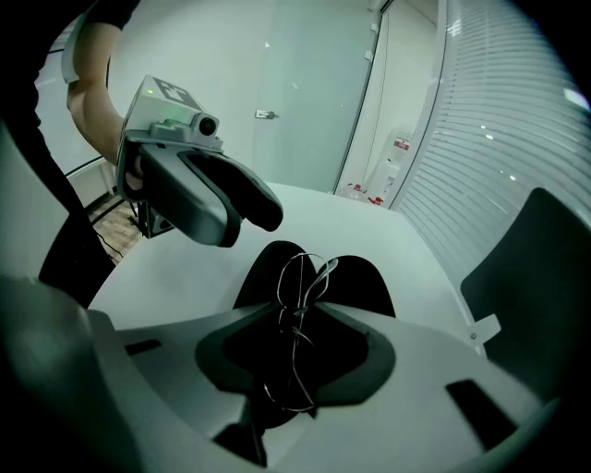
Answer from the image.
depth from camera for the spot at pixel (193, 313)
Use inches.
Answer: Close to 4.1 in.
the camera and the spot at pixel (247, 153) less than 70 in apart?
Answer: Yes
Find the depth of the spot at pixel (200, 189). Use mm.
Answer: The camera is 62 mm from the spot at pixel (200, 189).
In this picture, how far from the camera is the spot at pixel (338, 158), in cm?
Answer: It's 102.8 cm away.
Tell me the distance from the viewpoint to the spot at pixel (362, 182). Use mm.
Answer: Roughly 1328 mm from the viewpoint.
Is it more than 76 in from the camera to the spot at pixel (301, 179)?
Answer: No
